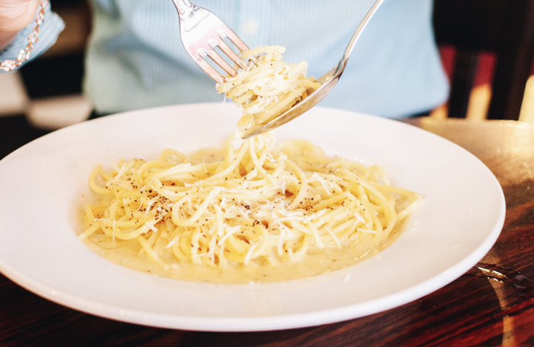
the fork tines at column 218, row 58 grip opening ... 2.6 cm.
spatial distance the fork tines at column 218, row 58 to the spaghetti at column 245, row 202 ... 7.8 cm.
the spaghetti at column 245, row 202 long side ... 17.9 cm.
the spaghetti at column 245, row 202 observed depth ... 37.0 cm.
